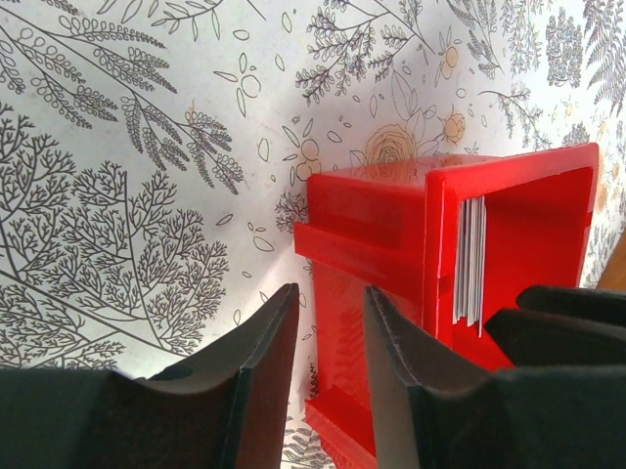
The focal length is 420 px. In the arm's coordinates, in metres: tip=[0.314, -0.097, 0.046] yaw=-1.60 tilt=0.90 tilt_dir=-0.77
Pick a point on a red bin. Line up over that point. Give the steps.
Red bin: at (377, 238)
Where the gripper would land: (269, 264)
Offset right in the picture ≈ 0.013 m
Offset up in the picture ≈ 0.019 m
Picture right, in the arm's axes = (cos(yaw), sin(yaw)) = (cos(-1.60), sin(-1.60)) = (-0.029, -1.000)
Picture up, in the arm's axes = (-sin(yaw), cos(yaw)) = (1.000, -0.029)
Move = offset right · picture right + offset up · picture up = 0.013 · (-0.029, -1.000) + 0.019 · (1.000, -0.029) = (0.019, -0.014) m
Target = tip + move = (0.314, -0.097) + (0.019, -0.014) = (0.333, -0.111) m
Length of the move = √(0.019² + (-0.014)²) = 0.024 m
Lined up already (within 0.02 m)? 0.024 ≥ 0.02, so no
